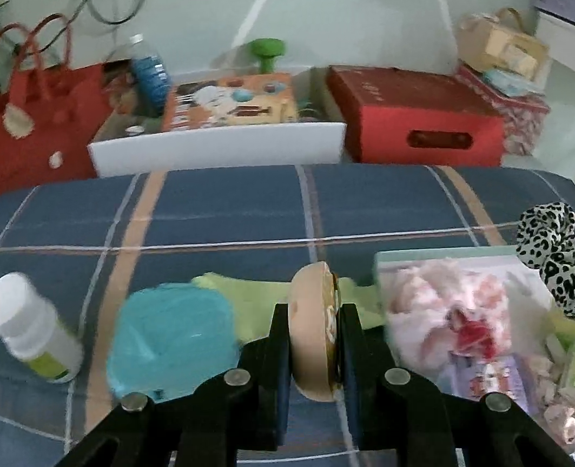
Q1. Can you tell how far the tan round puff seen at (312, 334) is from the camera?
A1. 0.095 m

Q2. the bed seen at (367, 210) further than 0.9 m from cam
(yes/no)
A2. no

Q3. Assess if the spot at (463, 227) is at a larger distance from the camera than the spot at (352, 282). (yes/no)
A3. yes

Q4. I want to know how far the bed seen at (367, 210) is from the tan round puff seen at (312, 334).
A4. 0.317 m

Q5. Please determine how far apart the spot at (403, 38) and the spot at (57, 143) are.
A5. 0.755 m

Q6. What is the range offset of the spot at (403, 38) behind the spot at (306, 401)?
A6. 0.418 m

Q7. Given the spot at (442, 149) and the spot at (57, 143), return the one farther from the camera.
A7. the spot at (442, 149)

